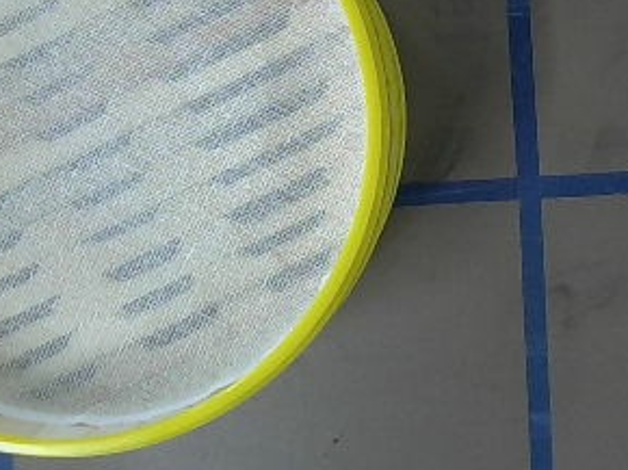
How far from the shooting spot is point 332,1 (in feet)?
1.144

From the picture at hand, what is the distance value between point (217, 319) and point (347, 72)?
101 millimetres

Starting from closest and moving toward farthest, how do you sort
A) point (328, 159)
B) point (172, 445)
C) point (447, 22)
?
point (328, 159)
point (447, 22)
point (172, 445)

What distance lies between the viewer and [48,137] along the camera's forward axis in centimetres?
37.2

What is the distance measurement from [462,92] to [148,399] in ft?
0.595

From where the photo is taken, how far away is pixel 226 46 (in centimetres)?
35.8

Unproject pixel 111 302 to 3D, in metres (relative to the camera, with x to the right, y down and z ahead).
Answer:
(-0.072, 0.024, 0.378)

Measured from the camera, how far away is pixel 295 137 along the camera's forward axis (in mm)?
359

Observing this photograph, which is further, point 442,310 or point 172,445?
point 172,445

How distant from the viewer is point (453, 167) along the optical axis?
439mm

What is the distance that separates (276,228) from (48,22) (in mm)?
108

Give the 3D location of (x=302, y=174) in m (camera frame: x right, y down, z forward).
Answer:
(-0.004, -0.022, 0.361)

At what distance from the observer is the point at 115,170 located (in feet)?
1.213

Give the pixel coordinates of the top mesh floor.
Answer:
(66, 113)

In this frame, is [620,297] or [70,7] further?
[620,297]

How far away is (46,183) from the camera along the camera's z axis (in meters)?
0.374

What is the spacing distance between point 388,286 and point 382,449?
0.244 feet

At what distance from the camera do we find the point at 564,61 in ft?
1.392
